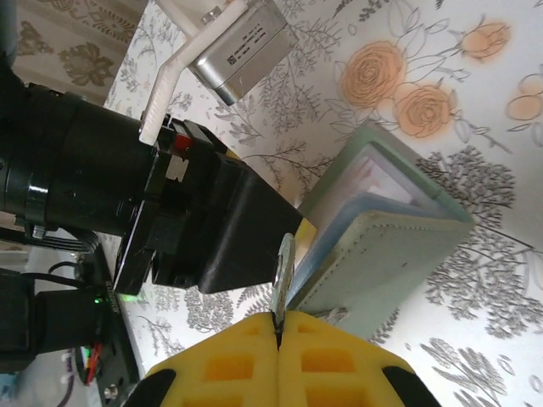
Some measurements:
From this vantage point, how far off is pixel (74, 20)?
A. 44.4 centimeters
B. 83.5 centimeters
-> A
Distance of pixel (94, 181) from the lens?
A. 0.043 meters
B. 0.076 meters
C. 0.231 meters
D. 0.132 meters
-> D
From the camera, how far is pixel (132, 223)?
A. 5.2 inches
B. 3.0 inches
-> A
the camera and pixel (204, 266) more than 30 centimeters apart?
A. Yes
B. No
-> B
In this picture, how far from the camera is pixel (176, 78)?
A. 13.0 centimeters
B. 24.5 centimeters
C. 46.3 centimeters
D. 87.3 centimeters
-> A
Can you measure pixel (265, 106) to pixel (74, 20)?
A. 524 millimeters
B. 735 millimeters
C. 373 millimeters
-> C
